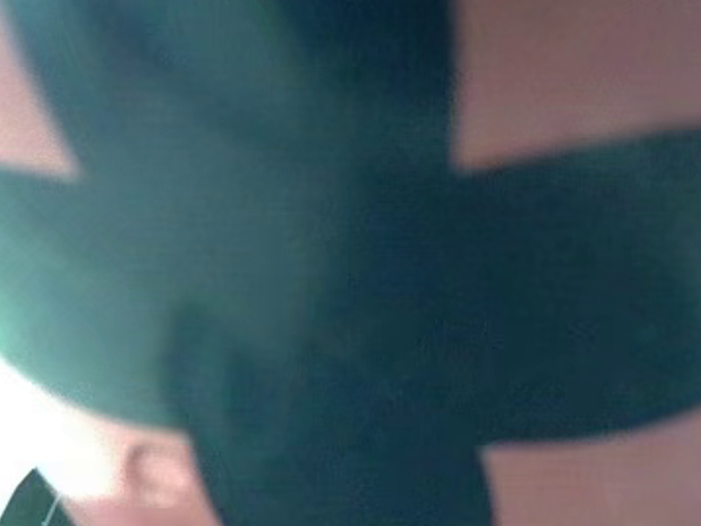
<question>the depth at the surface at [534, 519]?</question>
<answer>roughly 6.8 centimeters</answer>
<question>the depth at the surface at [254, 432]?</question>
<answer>roughly 6.9 centimeters</answer>
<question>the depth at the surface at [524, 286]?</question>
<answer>roughly 6.0 centimeters</answer>
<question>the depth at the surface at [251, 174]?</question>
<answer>roughly 6.0 centimeters</answer>
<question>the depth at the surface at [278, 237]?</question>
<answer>roughly 6.1 centimeters</answer>
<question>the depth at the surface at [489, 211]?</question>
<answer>roughly 5.8 centimeters</answer>
